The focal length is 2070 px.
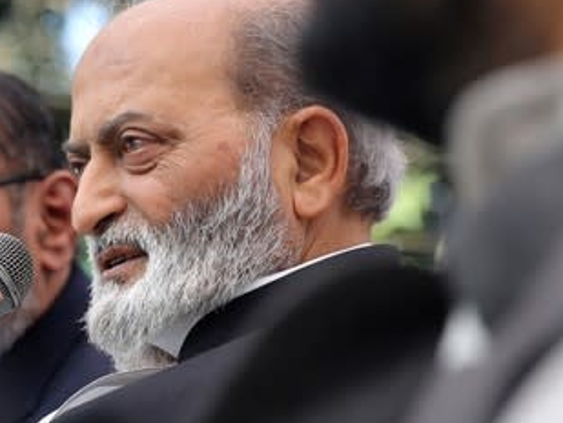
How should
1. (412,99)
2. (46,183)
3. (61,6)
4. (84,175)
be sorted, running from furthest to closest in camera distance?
1. (61,6)
2. (46,183)
3. (84,175)
4. (412,99)

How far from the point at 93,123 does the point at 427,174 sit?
3.45m

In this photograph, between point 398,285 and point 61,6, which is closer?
point 398,285

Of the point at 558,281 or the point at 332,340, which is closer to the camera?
the point at 558,281

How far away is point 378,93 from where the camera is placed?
159cm

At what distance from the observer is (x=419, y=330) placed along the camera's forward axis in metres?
1.72

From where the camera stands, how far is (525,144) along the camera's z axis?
146 cm

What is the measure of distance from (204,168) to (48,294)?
0.97 m

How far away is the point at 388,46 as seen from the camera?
60.7 inches

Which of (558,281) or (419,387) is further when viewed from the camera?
(419,387)

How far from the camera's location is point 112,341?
4.04m

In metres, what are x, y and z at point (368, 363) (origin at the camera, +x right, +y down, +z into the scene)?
(0.07, 0.12, 1.67)

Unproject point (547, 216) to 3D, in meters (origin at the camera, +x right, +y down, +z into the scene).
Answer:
(0.17, 0.00, 1.35)

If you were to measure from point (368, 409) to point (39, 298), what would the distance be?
330 centimetres

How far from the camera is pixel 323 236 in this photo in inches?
162

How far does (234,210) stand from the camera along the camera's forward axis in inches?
159

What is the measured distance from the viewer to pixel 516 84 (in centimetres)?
145

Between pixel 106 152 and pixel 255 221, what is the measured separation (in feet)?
1.28

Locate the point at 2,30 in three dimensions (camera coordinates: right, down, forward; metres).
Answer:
(-2.02, -1.31, 14.92)

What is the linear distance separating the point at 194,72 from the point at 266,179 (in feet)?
0.95

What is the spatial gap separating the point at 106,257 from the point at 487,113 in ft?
9.01

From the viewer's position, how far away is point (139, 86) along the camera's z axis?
4.20 metres

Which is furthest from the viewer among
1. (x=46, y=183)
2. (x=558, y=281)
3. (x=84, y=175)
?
(x=46, y=183)
